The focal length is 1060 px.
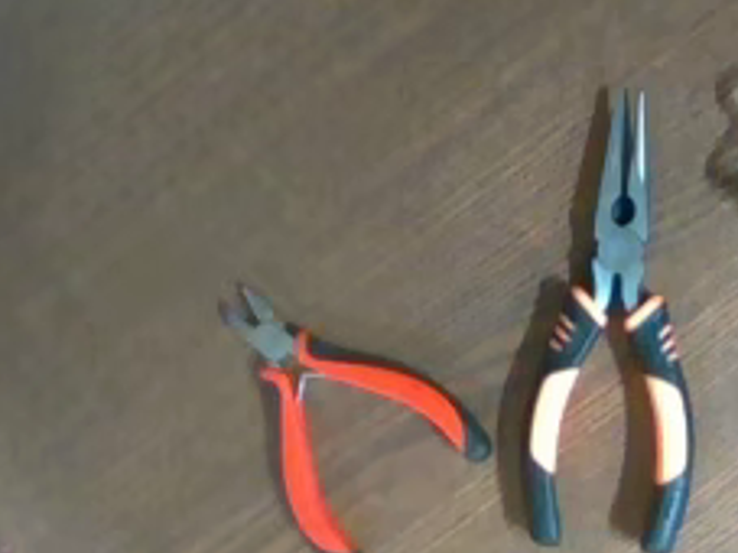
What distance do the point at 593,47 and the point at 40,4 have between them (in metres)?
0.227

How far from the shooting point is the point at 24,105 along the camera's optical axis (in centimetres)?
44.3

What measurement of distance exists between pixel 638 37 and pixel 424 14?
0.277 feet

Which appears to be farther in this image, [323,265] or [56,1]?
[56,1]

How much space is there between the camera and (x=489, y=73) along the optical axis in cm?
40.3

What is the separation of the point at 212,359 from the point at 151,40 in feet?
0.428

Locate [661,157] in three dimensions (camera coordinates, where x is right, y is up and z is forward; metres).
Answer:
(0.111, 0.045, 0.388)

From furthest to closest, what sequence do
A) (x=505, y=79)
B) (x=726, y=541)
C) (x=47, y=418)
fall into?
(x=47, y=418) > (x=505, y=79) > (x=726, y=541)

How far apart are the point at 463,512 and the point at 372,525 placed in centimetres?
3.4

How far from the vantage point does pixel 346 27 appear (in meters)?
0.416

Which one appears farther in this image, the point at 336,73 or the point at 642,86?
the point at 336,73

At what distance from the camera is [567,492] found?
390 millimetres

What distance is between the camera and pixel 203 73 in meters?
0.427

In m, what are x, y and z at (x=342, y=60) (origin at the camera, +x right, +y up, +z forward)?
(-0.009, 0.086, 0.415)

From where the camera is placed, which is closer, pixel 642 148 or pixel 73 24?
pixel 642 148

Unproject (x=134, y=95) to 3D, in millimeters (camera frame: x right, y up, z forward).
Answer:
(-92, 73, 433)

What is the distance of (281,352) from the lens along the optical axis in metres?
0.411

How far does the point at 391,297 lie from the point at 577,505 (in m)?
0.103

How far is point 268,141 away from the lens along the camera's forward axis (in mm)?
420

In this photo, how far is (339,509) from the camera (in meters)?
0.408

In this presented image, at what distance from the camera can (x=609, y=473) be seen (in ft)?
1.270

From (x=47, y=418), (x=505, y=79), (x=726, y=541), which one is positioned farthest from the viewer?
(x=47, y=418)

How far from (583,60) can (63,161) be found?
0.211 m
